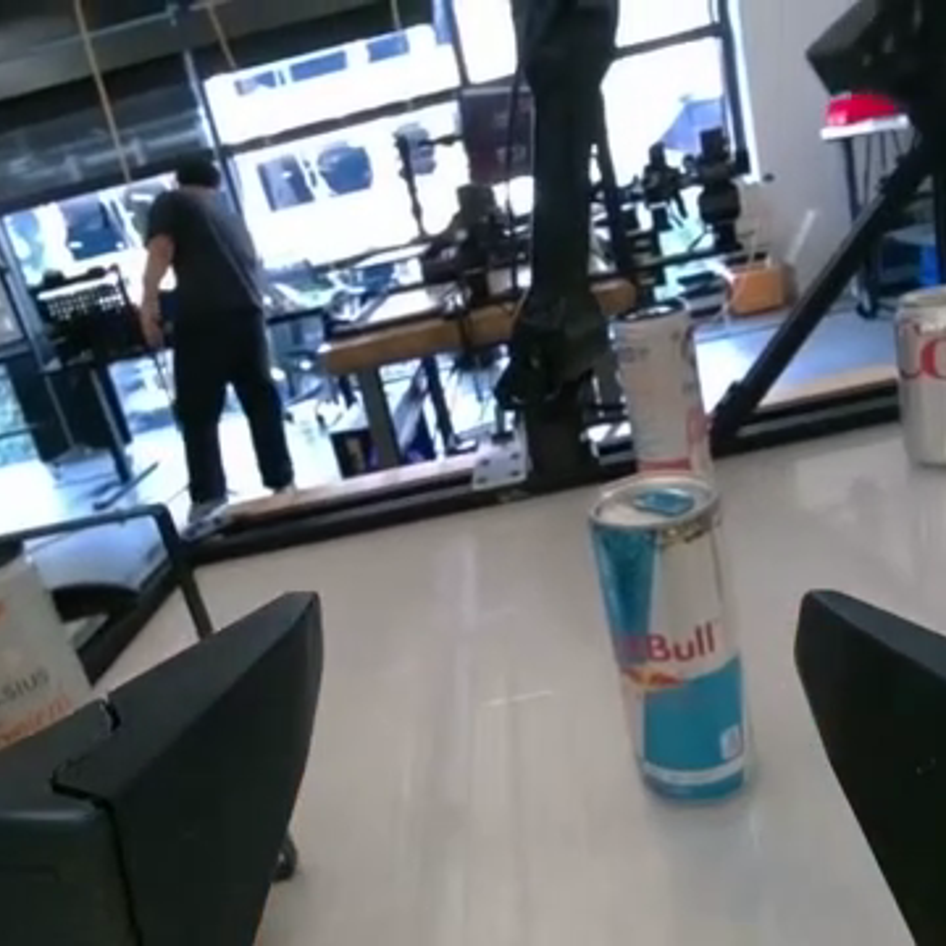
Prompt: Project the centers of the aluminium beverage can @ 658,511 and the Coke can @ 942,324 onto the image's horizontal axis. Which end of the resulting interval, right or left, comes from the Coke can @ 942,324?
A. left
B. right
Response: B

Prompt: Dragging both straight at the camera, does the aluminium beverage can @ 658,511 reach it before the Coke can @ 942,324?
A. no
B. yes
Response: B

Prompt: Which side of the aluminium beverage can @ 658,511 is the midpoint between the Coke can @ 942,324 and the aluminium beverage can @ 658,511, left or right?
A. left
B. right
Response: B

